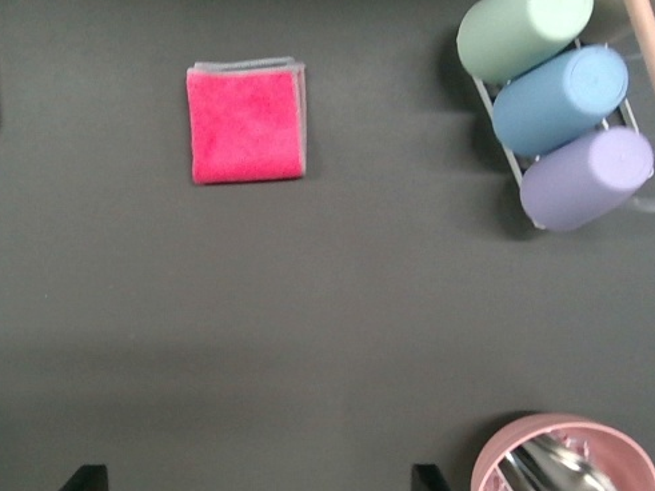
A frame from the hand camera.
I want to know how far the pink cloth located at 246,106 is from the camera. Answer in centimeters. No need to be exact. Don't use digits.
Fifty-three centimetres
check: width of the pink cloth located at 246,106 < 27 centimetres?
Yes
